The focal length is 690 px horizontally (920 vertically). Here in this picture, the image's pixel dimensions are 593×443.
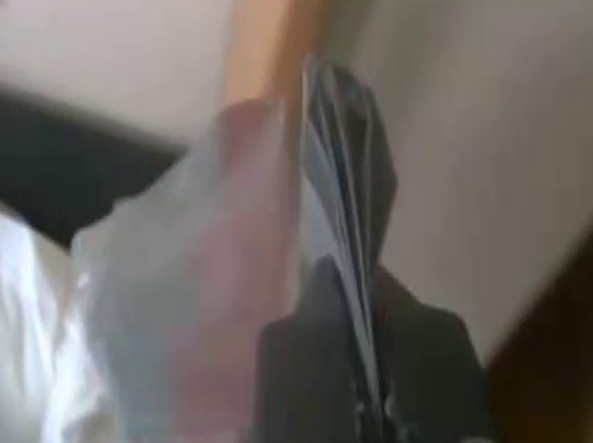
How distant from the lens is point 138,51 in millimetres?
697

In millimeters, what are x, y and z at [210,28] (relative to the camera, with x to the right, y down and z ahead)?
(-84, -140, 677)

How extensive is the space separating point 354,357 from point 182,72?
2.023 ft

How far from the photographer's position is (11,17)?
67.9 centimetres

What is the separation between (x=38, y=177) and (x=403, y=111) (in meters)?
0.555

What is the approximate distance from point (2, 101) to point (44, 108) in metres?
0.044

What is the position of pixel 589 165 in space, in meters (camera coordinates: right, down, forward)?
(0.126, -0.018, 0.298)

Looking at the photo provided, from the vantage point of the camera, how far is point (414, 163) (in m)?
0.303

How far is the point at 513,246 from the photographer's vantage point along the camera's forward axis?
332 millimetres

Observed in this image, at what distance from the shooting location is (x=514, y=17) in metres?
0.257

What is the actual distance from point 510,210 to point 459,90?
0.206 feet

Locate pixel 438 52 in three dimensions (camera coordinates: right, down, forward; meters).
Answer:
(0.055, -0.048, 0.267)

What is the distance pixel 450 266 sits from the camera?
343mm

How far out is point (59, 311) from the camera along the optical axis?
0.660m

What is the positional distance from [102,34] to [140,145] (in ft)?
0.360

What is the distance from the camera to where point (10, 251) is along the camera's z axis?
672 mm

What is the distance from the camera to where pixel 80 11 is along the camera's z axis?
2.201 feet

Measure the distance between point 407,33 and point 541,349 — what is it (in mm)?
464
